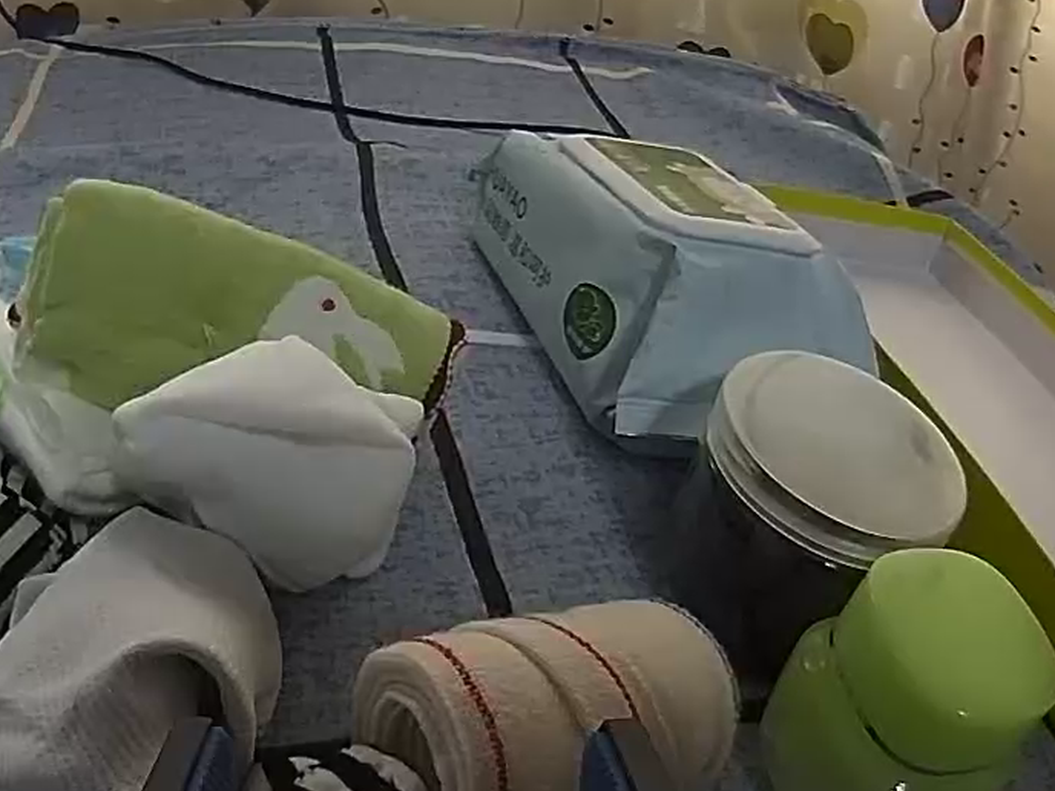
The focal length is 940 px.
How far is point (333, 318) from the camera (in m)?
0.236
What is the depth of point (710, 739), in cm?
17.5
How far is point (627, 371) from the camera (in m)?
0.258
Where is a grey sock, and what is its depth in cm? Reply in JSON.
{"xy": [115, 673], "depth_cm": 14.9}
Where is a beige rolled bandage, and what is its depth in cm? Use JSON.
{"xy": [545, 704], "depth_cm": 15.8}
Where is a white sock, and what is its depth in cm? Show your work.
Position in the image: (284, 459)
Endpoints: (169, 382), (393, 533)
Size in pixels = √((393 − 169)² + (533 − 382)²) = 270 px
Real size ≈ 5.7 cm
Depth = focal length × real size / size in pixels = 940 × 5.7 / 270 = 19.8 cm
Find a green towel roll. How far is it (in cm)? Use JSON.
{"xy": [223, 290], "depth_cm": 23.0}
